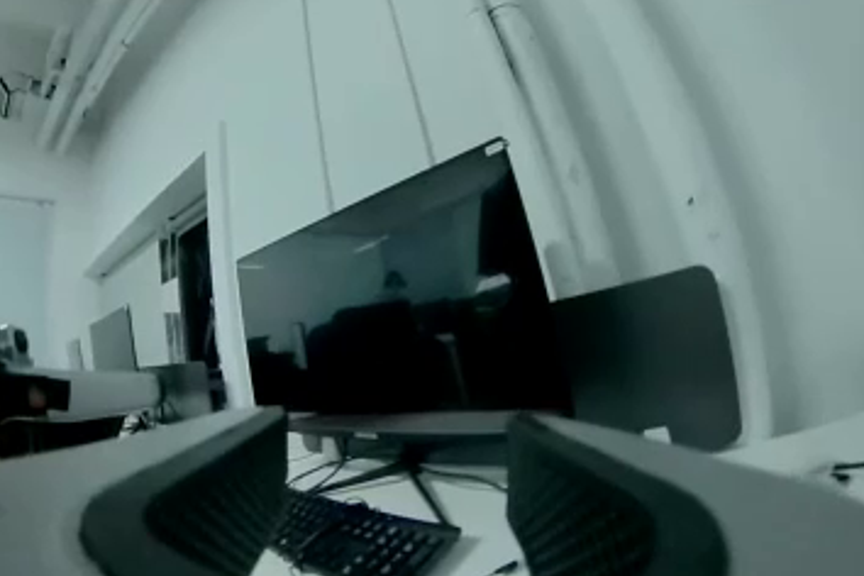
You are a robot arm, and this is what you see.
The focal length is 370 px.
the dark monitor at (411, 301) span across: 31.5 cm
